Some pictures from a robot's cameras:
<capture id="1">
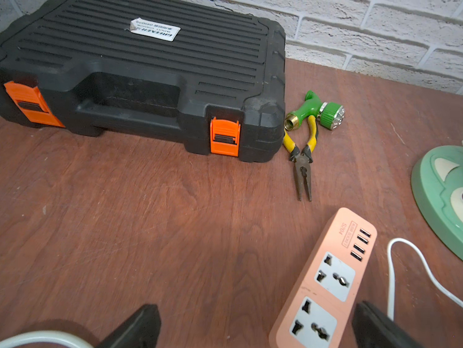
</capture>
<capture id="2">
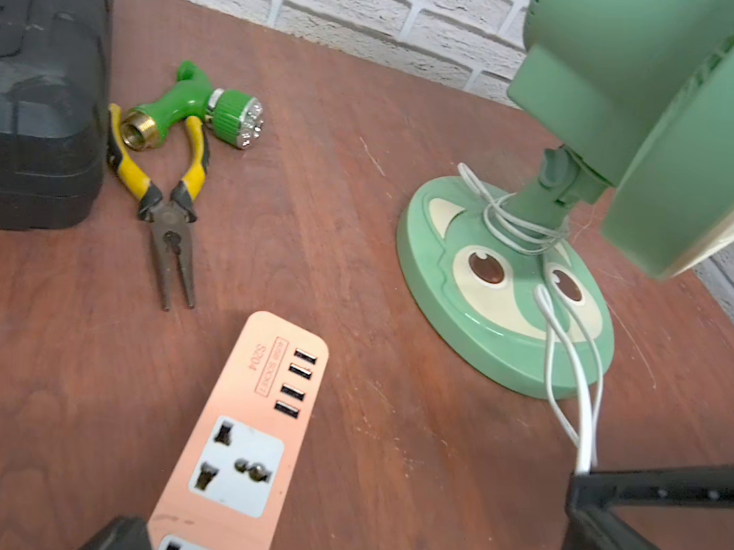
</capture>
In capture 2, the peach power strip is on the left.
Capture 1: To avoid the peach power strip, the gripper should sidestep left.
